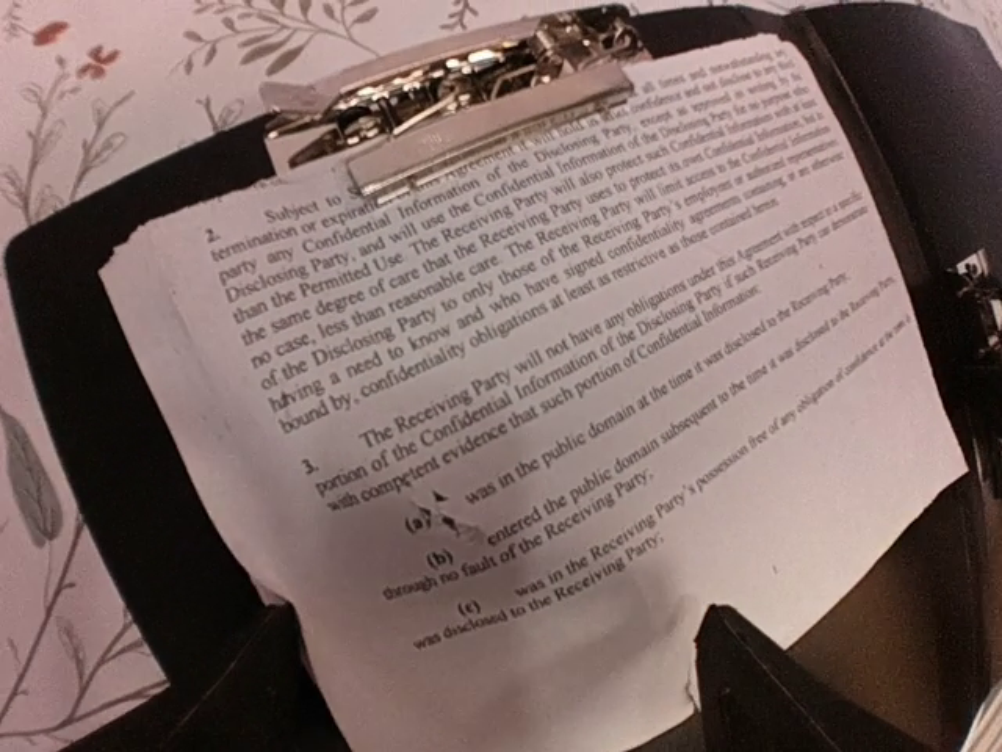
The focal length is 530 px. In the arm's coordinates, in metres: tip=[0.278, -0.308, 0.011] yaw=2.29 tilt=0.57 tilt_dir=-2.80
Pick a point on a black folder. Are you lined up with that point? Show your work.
Black folder: at (196, 607)
Where the gripper would land: (490, 624)
Offset right in the picture ≈ -0.062 m
Offset up in the picture ≈ 0.002 m
Picture right, in the arm's axes = (cos(yaw), sin(yaw)) = (cos(2.29), sin(2.29)) = (-0.659, 0.752)
Picture up, in the arm's axes = (-sin(yaw), cos(yaw)) = (-0.752, -0.659)
Move = offset right · picture right + offset up · picture up = -0.062 · (-0.659, 0.752) + 0.002 · (-0.752, -0.659) = (0.039, -0.048) m
New position = tip + move = (0.278, -0.308) + (0.039, -0.048) = (0.317, -0.356) m
Distance to move = √(0.039² + (-0.048)²) = 0.062 m
Lined up (within 0.02 m)? 0.062 ≥ 0.02, so no
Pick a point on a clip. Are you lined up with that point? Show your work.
Clip: at (429, 108)
Where the gripper would land: (490, 624)
Offset right in the picture ≈ -0.013 m
Offset up in the picture ≈ 0.111 m
Picture right, in the arm's axes = (cos(yaw), sin(yaw)) = (cos(2.29), sin(2.29)) = (-0.659, 0.752)
Picture up, in the arm's axes = (-sin(yaw), cos(yaw)) = (-0.752, -0.659)
Move = offset right · picture right + offset up · picture up = -0.013 · (-0.659, 0.752) + 0.111 · (-0.752, -0.659) = (-0.075, -0.083) m
New position = tip + move = (0.278, -0.308) + (-0.075, -0.083) = (0.203, -0.391) m
Distance to move = √((-0.075)² + (-0.083)²) = 0.112 m
Lined up (within 0.02 m)? 0.112 ≥ 0.02, so no
